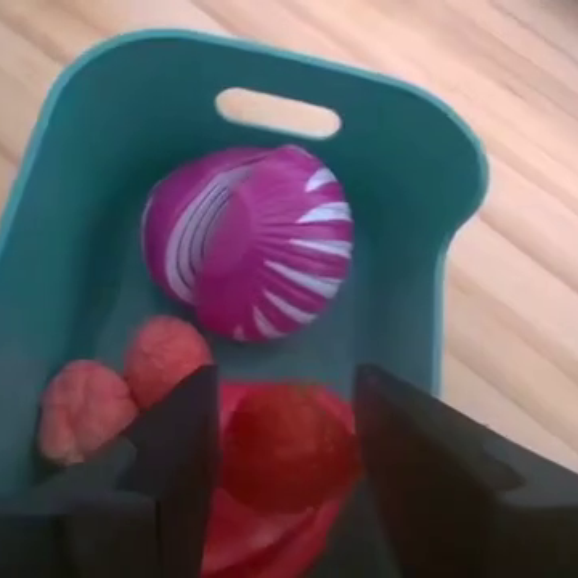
<question>If you scatter-plot the objects' pixel coordinates on matplotlib's default y-up axes without inverting them, which of the purple striped ball or the red fruit near 286,445 is plotted lower?</question>
<answer>the purple striped ball</answer>
<question>Does dragging the tub near 56,241 leftward take it away from the middle of the image?</question>
<answer>yes</answer>
